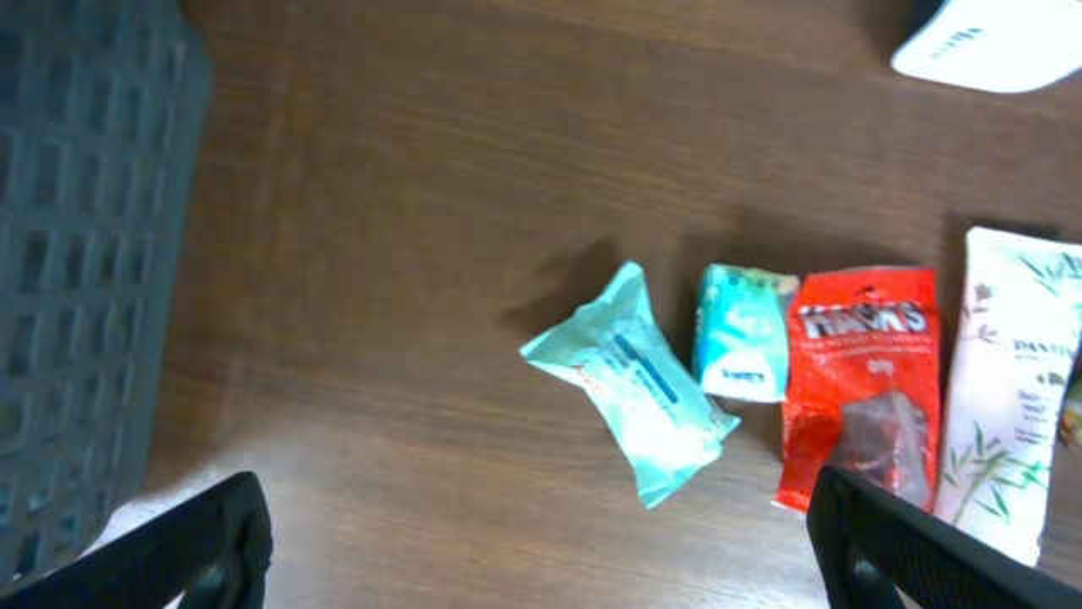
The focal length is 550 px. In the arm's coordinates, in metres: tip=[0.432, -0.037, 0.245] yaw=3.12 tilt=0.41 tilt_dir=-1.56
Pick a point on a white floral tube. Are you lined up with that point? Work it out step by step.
White floral tube: pixel (1016, 349)
Spot straight below the gripper: (547, 347)
Offset right in the picture ≈ 0.274 m
Offset up in the picture ≈ 0.001 m
Picture right, in the arm's axes = (cos(yaw), sin(yaw)) = (cos(3.12), sin(3.12)) = (-1.000, 0.022)
Picture up, in the arm's axes = (-sin(yaw), cos(yaw)) = (-0.022, -1.000)
Move = offset right × picture right + offset up × picture up = 0.274 × (-1.000, 0.022) + 0.001 × (-0.022, -1.000) = (-0.274, 0.005) m
New position = tip + move = (0.432, -0.037) + (-0.274, 0.005) = (0.158, -0.032) m
Length of the move = √((-0.274)² + 0.005²) = 0.274 m
Lined up (within 0.02 m)? 0.274 ≥ 0.02, so no
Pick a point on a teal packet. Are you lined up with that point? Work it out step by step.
Teal packet: pixel (606, 352)
Spot straight below the gripper: (547, 347)
Offset right in the picture ≈ 0.033 m
Offset up in the picture ≈ -0.001 m
Picture right, in the arm's axes = (cos(yaw), sin(yaw)) = (cos(3.12), sin(3.12)) = (-1.000, 0.022)
Picture up, in the arm's axes = (-sin(yaw), cos(yaw)) = (-0.022, -1.000)
Move = offset right × picture right + offset up × picture up = 0.033 × (-1.000, 0.022) + (-0.001) × (-0.022, -1.000) = (-0.033, 0.002) m
New position = tip + move = (0.432, -0.037) + (-0.033, 0.002) = (0.399, -0.035) m
Length of the move = √((-0.033)² + 0.002²) = 0.033 m
Lined up (within 0.02 m)? 0.033 ≥ 0.02, so no
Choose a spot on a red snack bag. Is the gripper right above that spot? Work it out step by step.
Red snack bag: pixel (863, 396)
Spot straight below the gripper: (547, 347)
Offset right in the picture ≈ 0.177 m
Offset up in the picture ≈ -0.024 m
Picture right, in the arm's axes = (cos(yaw), sin(yaw)) = (cos(3.12), sin(3.12)) = (-1.000, 0.022)
Picture up, in the arm's axes = (-sin(yaw), cos(yaw)) = (-0.022, -1.000)
Move = offset right × picture right + offset up × picture up = 0.177 × (-1.000, 0.022) + (-0.024) × (-0.022, -1.000) = (-0.176, 0.028) m
New position = tip + move = (0.432, -0.037) + (-0.176, 0.028) = (0.256, -0.009) m
Length of the move = √((-0.176)² + 0.028²) = 0.178 m
Lined up (within 0.02 m)? 0.178 ≥ 0.02, so no
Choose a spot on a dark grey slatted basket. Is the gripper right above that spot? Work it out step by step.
Dark grey slatted basket: pixel (103, 58)
Spot straight below the gripper: (547, 347)
Offset right in the picture ≈ -0.199 m
Offset up in the picture ≈ 0.137 m
Picture right, in the arm's axes = (cos(yaw), sin(yaw)) = (cos(3.12), sin(3.12)) = (-1.000, 0.022)
Picture up, in the arm's axes = (-sin(yaw), cos(yaw)) = (-0.022, -1.000)
Move = offset right × picture right + offset up × picture up = -0.199 × (-1.000, 0.022) + 0.137 × (-0.022, -1.000) = (0.196, -0.141) m
New position = tip + move = (0.432, -0.037) + (0.196, -0.141) = (0.628, -0.178) m
Length of the move = √(0.196² + (-0.141)²) = 0.241 m
Lined up (within 0.02 m)? 0.241 ≥ 0.02, so no
